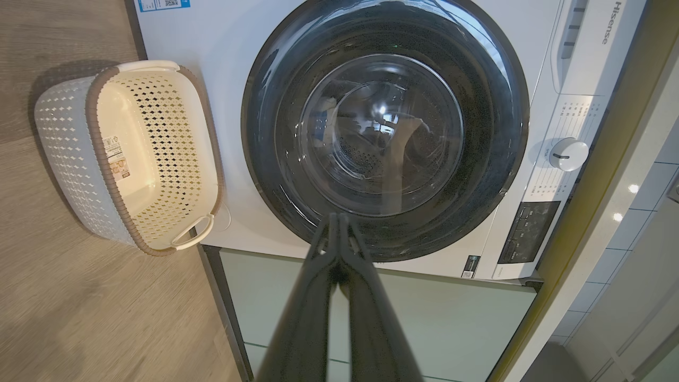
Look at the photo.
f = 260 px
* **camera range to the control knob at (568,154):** 40.4 cm.
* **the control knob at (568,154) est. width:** 5.6 cm.
